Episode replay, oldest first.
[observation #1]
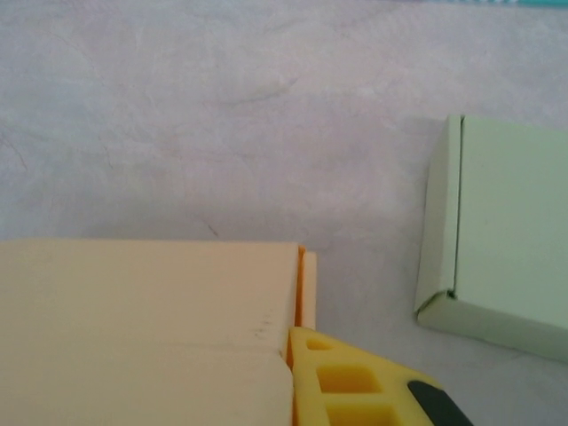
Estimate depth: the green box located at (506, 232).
It's roughly 15 centimetres from the lens.
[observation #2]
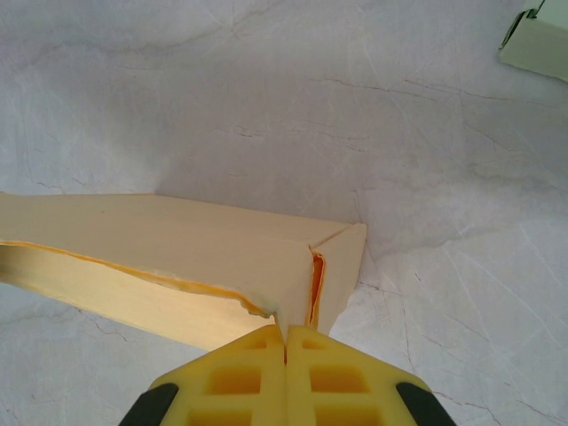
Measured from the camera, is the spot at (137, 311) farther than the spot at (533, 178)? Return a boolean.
false
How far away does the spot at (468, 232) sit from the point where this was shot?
It's about 19 centimetres away.
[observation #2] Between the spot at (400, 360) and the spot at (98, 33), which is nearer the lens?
The spot at (400, 360), it seems.
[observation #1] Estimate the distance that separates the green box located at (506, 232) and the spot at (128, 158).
It's about 22 centimetres.
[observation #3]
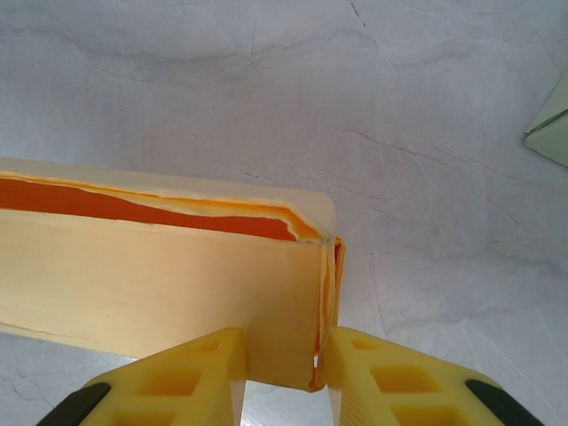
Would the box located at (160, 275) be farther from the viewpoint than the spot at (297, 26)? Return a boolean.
false
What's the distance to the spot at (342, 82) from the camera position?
20 centimetres, roughly.
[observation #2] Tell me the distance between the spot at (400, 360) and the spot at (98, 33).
Close to 32 centimetres.
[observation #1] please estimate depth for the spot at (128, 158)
24 centimetres from the camera.
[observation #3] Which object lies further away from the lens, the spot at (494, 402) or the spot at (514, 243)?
the spot at (514, 243)
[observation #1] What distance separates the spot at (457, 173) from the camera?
Roughly 17 centimetres from the viewpoint.
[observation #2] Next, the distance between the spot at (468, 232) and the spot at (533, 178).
Straight line: 4 centimetres.
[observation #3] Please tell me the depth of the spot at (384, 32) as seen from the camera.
Roughly 20 centimetres from the viewpoint.
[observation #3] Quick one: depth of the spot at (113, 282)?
10 centimetres from the camera.
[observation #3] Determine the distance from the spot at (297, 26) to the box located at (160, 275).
roughly 18 centimetres
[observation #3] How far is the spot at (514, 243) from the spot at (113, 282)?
About 19 centimetres, straight-line.
